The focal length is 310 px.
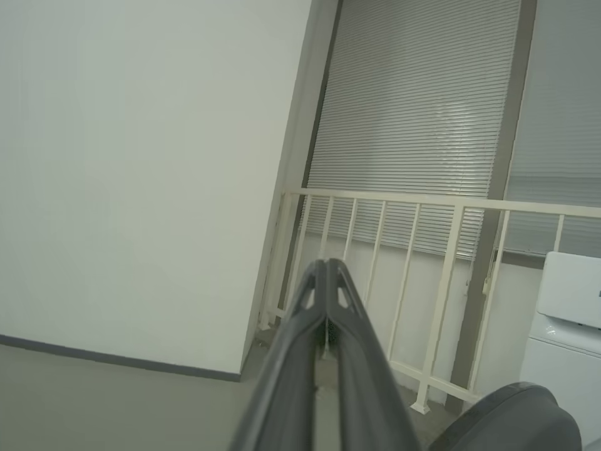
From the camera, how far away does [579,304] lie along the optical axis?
39.5 centimetres

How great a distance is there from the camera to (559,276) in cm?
42.3

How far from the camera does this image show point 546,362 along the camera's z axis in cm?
39.9

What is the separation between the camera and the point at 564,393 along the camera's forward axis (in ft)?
1.234

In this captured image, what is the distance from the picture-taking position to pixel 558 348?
394 mm

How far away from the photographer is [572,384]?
1.220ft

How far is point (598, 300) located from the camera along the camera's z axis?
0.382m

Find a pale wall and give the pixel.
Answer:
(100, 163)

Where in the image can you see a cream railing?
[448,263]

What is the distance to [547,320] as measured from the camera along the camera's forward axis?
0.415m
